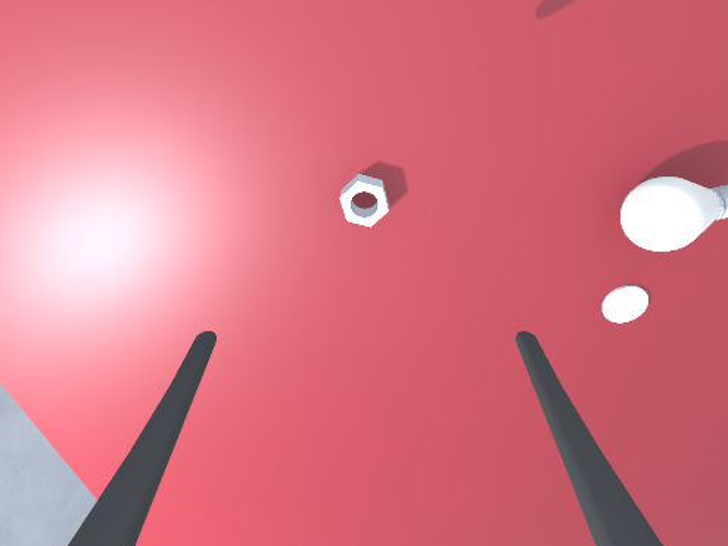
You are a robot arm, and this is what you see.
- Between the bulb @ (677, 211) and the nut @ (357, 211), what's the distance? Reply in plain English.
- In the real scene, the bulb @ (677, 211) and the nut @ (357, 211) are separated by 130 millimeters, point to point.
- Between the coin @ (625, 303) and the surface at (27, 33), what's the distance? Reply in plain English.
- In the real scene, the coin @ (625, 303) and the surface at (27, 33) are separated by 292 millimeters, point to point.
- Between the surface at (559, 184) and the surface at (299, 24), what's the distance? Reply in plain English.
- In the real scene, the surface at (559, 184) and the surface at (299, 24) are separated by 129 millimeters, point to point.
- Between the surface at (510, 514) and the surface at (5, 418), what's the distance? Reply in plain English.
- In the real scene, the surface at (510, 514) and the surface at (5, 418) are separated by 596 millimeters, point to point.
